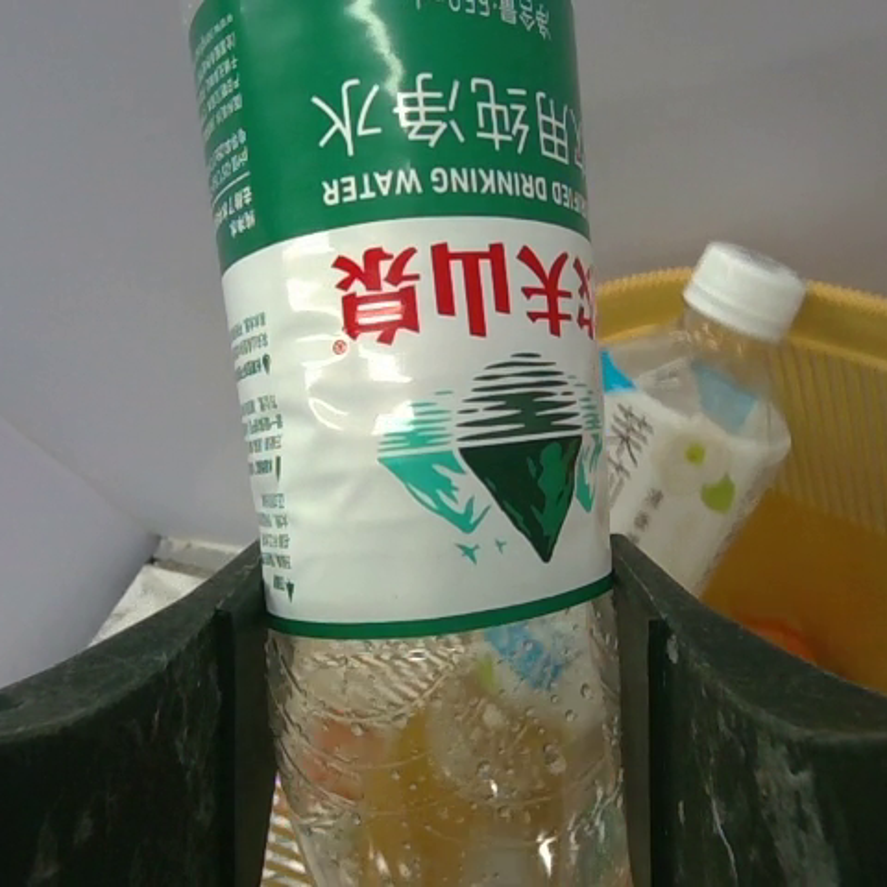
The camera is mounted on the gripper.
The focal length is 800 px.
Query: In this gripper camera view, is the white cap near column 745, row 287 narrow enough to fit between fingers that open to 40 millimetres?
A. Yes
B. No
Result: A.
Query: Compared with the bottle near column 398, row 152, is the white cap near column 745, row 287 closer to the camera or farther from it?
A. closer
B. farther
Result: B.
Query: State whether the bottle near column 398, row 152 lies to the right or left of the white cap near column 745, row 287 as seen in the image.
A. left
B. right
Result: A.
